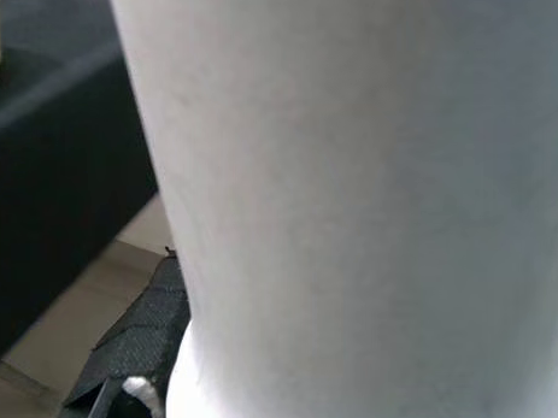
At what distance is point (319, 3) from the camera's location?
0.123 ft

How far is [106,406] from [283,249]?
0.105 ft

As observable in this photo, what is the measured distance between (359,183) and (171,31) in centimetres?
2.2

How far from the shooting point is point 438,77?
0.039 metres

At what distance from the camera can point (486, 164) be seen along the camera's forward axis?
0.043 m

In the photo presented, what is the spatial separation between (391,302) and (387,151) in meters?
0.016

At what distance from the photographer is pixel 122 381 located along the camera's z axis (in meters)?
0.065

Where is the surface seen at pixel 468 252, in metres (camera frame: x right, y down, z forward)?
(0.019, 0.004, 0.047)

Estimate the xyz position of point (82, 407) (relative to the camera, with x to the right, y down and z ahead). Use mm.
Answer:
(-24, 25, 64)

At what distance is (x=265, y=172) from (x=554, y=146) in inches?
1.10

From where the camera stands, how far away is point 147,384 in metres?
0.065

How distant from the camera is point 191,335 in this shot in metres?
0.069

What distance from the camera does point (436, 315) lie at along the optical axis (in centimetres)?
5.0

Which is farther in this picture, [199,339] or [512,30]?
[199,339]

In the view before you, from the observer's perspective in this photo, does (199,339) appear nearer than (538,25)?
No

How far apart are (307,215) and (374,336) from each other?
16 mm

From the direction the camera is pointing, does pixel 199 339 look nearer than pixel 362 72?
No

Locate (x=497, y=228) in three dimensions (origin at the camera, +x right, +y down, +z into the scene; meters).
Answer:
(0.021, 0.002, 0.047)

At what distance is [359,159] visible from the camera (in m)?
0.043

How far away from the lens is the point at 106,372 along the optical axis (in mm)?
66
